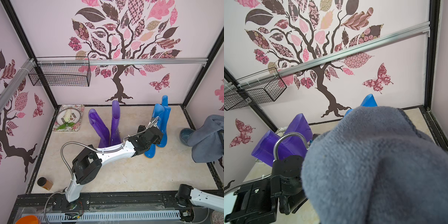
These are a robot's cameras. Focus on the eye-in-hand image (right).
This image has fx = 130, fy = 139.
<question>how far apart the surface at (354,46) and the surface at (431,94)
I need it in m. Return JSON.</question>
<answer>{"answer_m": 0.536}</answer>
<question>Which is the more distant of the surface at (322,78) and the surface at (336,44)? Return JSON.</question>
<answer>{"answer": "surface at (322,78)"}</answer>
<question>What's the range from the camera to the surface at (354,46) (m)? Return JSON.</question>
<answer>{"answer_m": 0.664}</answer>
